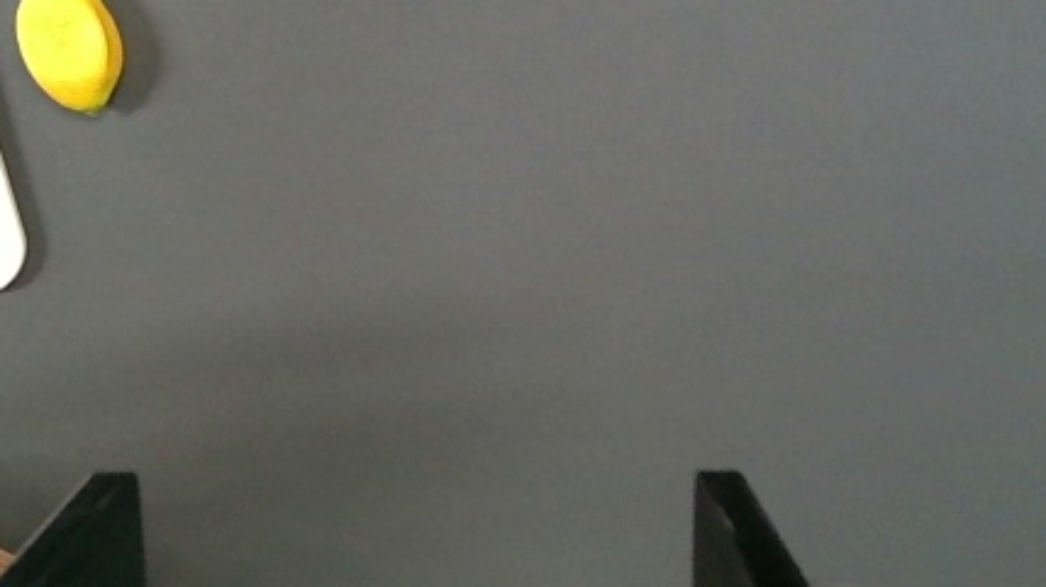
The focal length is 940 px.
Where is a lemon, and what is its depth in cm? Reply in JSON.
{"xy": [69, 37], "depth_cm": 57.3}
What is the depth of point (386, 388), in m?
0.65
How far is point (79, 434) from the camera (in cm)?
65.1
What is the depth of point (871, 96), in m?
0.62
